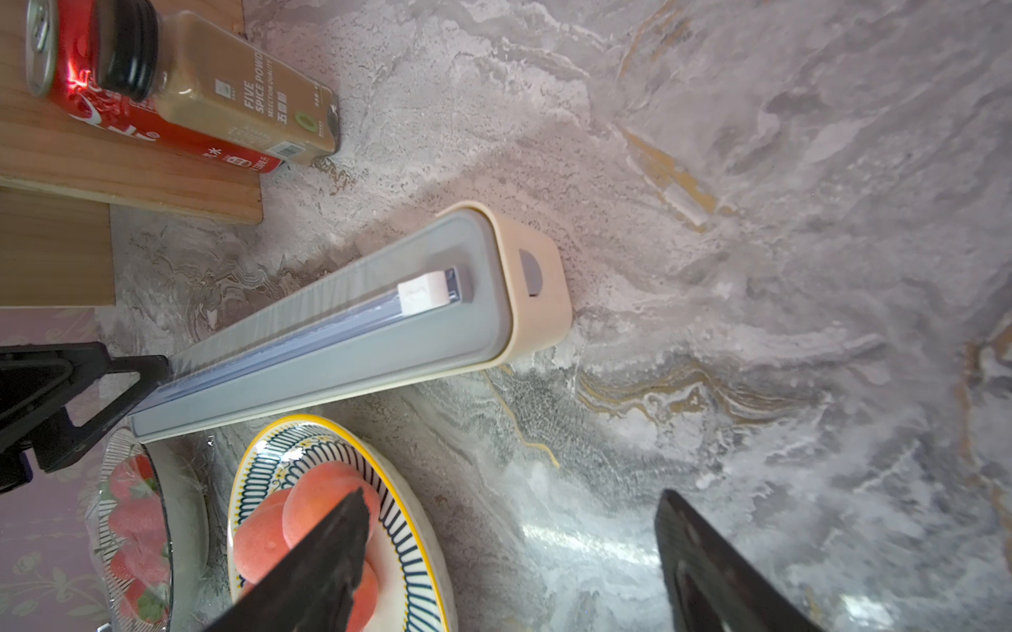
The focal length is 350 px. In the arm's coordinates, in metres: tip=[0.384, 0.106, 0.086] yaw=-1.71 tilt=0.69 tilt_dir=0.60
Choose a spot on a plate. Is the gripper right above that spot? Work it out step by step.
Plate: at (300, 442)
Where the gripper would land: (590, 434)
Error right in the picture ≈ -0.190 m
Error up in the picture ≈ -0.029 m
Picture right, in the arm's axes = (cos(yaw), sin(yaw)) = (cos(-1.71), sin(-1.71)) = (-0.139, -0.990)
Picture up, in the arm's axes = (-sin(yaw), cos(yaw)) = (0.990, -0.139)
Move = error right · picture right + error up · picture up = -0.190 · (-0.139, -0.990) + (-0.029) · (0.990, -0.139) = (-0.002, 0.192) m
Target = tip + move = (0.384, 0.106) + (-0.002, 0.192) = (0.382, 0.298) m
Distance to move = √((-0.002)² + 0.192²) = 0.192 m
Lined up (within 0.02 m)? 0.192 ≥ 0.02, so no
